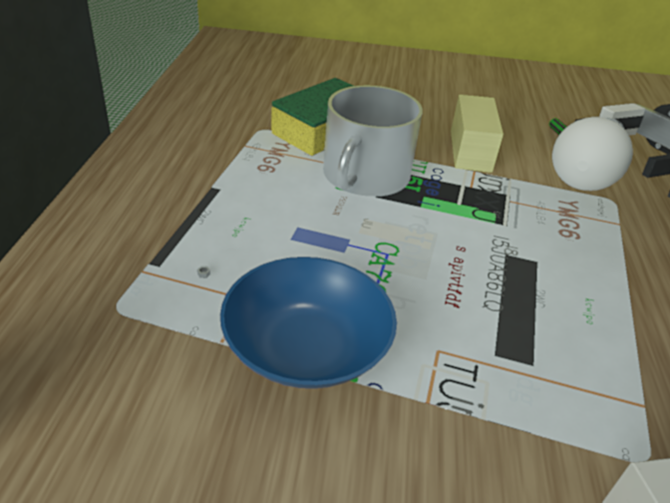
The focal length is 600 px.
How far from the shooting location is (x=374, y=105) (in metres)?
0.637

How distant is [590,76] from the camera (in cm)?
88.1

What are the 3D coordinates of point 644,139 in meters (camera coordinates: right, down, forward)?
(0.369, -0.134, 0.742)

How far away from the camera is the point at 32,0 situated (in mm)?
799

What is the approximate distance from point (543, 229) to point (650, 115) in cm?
13.1

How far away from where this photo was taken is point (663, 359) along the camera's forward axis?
18.34 inches

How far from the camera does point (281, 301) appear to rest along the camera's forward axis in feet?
1.531

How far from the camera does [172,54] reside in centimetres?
256.4

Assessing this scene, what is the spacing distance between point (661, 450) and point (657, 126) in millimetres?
281

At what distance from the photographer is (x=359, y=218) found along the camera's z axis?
1.882 ft

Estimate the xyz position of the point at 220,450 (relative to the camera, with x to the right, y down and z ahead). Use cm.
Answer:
(-7.2, 12.4, 37.3)

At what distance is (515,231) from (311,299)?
22.3cm

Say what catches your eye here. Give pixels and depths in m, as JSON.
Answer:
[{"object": "block", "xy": [476, 133], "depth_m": 0.629}, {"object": "bulb", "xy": [592, 153], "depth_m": 0.454}, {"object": "bowl", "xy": [308, 321], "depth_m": 0.459}]

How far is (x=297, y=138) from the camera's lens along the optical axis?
655 mm
